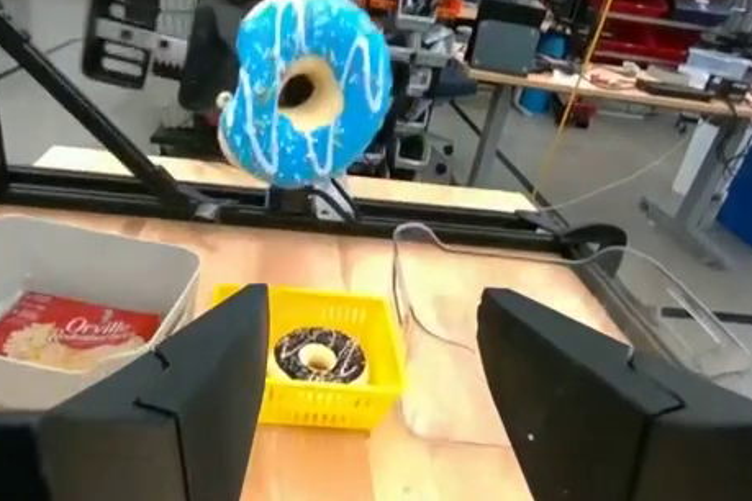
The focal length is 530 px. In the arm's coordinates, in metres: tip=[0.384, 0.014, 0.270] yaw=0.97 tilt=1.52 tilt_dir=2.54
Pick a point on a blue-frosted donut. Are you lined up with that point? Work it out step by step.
Blue-frosted donut: at (308, 33)
Where the gripper would land if lowered straight down: below the image
Error right in the image ≈ -0.021 m
Error up in the image ≈ 0.094 m
Image right, in the arm's axes = (cos(yaw), sin(yaw)) = (cos(0.97), sin(0.97)) = (0.565, 0.825)
Image up, in the arm's axes = (-sin(yaw), cos(yaw)) = (-0.825, 0.565)
Move = error right × image right + error up × image up = -0.021 × (0.565, 0.825) + 0.094 × (-0.825, 0.565) = (-0.089, 0.036) m
Target = tip + move = (0.384, 0.014) + (-0.089, 0.036) = (0.295, 0.050) m
Length of the move = √((-0.089)² + 0.036²) = 0.096 m
Lined up (within 0.02 m)? 0.096 ≥ 0.02, so no
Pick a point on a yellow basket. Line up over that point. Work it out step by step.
Yellow basket: at (302, 401)
Where the gripper would land if lowered straight down: below the image
Error right in the image ≈ -0.002 m
Error up in the image ≈ 0.202 m
Image right, in the arm's axes = (cos(yaw), sin(yaw)) = (cos(0.97), sin(0.97)) = (0.565, 0.825)
Image up, in the arm's axes = (-sin(yaw), cos(yaw)) = (-0.825, 0.565)
Move = error right × image right + error up × image up = -0.002 × (0.565, 0.825) + 0.202 × (-0.825, 0.565) = (-0.168, 0.112) m
Target = tip + move = (0.384, 0.014) + (-0.168, 0.112) = (0.216, 0.126) m
Length of the move = √((-0.168)² + 0.112²) = 0.202 m
Lined up before moving (within 0.02 m)? 0.202 ≥ 0.02, so no
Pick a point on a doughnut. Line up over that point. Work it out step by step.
Doughnut: at (315, 356)
Where the gripper would land if lowered straight down: below the image
Error right in the image ≈ 0.006 m
Error up in the image ≈ 0.228 m
Image right, in the arm's axes = (cos(yaw), sin(yaw)) = (cos(0.97), sin(0.97)) = (0.565, 0.825)
Image up, in the arm's axes = (-sin(yaw), cos(yaw)) = (-0.825, 0.565)
Move = error right × image right + error up × image up = 0.006 × (0.565, 0.825) + 0.228 × (-0.825, 0.565) = (-0.185, 0.134) m
Target = tip + move = (0.384, 0.014) + (-0.185, 0.134) = (0.199, 0.148) m
Length of the move = √((-0.185)² + 0.134²) = 0.228 m
Lined up before moving (within 0.02 m)? 0.228 ≥ 0.02, so no
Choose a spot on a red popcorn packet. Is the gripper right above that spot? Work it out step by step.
Red popcorn packet: at (61, 333)
Where the gripper would land if lowered straight down: below the image
Error right in the image ≈ -0.204 m
Error up in the image ≈ 0.265 m
Image right, in the arm's axes = (cos(yaw), sin(yaw)) = (cos(0.97), sin(0.97)) = (0.565, 0.825)
Image up, in the arm's axes = (-sin(yaw), cos(yaw)) = (-0.825, 0.565)
Move = error right × image right + error up × image up = -0.204 × (0.565, 0.825) + 0.265 × (-0.825, 0.565) = (-0.334, -0.019) m
Target = tip + move = (0.384, 0.014) + (-0.334, -0.019) = (0.050, -0.005) m
Length of the move = √((-0.334)² + (-0.019)²) = 0.335 m
Lined up (within 0.02 m)? 0.335 ≥ 0.02, so no
